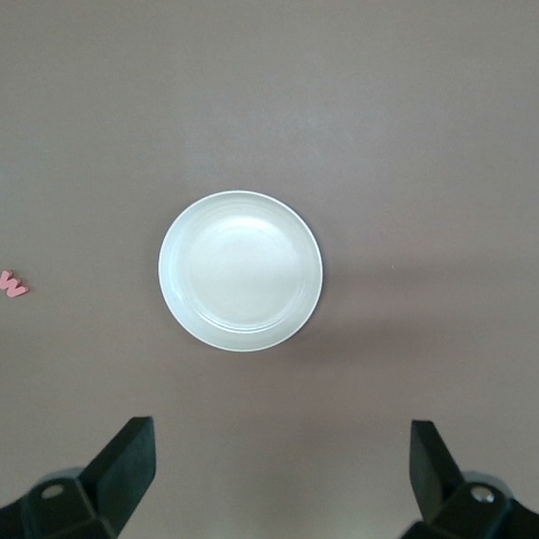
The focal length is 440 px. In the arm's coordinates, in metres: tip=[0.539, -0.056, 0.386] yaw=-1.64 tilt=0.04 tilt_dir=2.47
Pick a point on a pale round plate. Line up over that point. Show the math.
Pale round plate: at (240, 261)
Going straight down, the gripper lands at: (309, 275)
Error right in the image ≈ -0.086 m
Error up in the image ≈ 0.017 m
Image right, in the arm's axes = (cos(yaw), sin(yaw)) = (cos(-1.64), sin(-1.64)) = (-0.069, -0.998)
Image up, in the arm's axes = (-sin(yaw), cos(yaw)) = (0.998, -0.069)
Move = error right × image right + error up × image up = -0.086 × (-0.069, -0.998) + 0.017 × (0.998, -0.069) = (0.023, 0.085) m
New position = tip + move = (0.539, -0.056) + (0.023, 0.085) = (0.562, 0.029) m
Distance to move = √(0.023² + 0.085²) = 0.088 m
Lined up already (within 0.02 m)? 0.088 ≥ 0.02, so no
